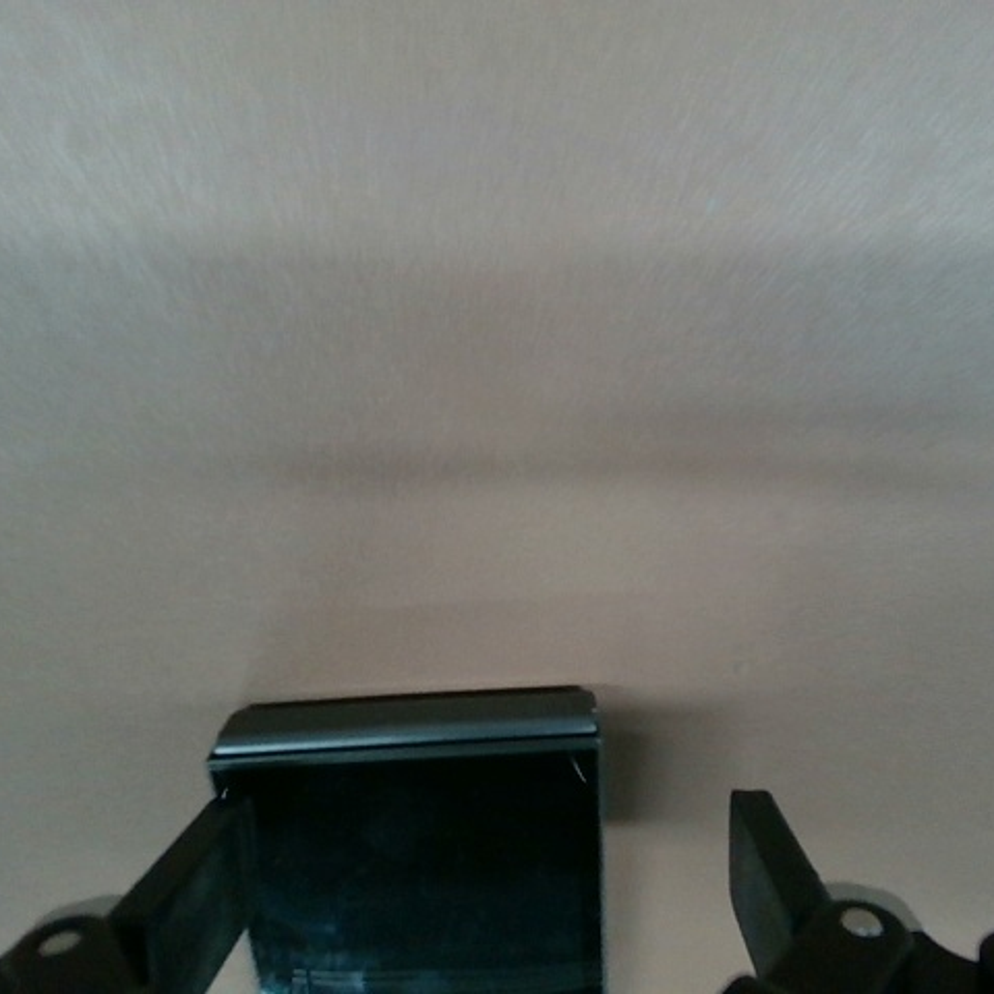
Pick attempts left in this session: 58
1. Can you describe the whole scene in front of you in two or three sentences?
A glossy black object with a rounded strip along its top edge lies on a plain, pale grey-beige surface. My two dark gripper fingers reach in from the bottom corners, one on either side of it. The rest of the surface is empty apart from soft shadows and a faint sheen.
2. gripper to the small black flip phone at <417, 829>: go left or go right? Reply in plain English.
For alignment with the small black flip phone at <417, 829>, the direction of travel is left.
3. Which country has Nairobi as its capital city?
Nairobi is the capital of Kenya.
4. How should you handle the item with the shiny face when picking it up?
Grip it gently by its sides and avoid pressing or scraping its shiny face.
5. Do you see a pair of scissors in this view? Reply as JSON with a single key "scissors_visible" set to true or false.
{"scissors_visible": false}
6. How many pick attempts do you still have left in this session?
58 pick attempts
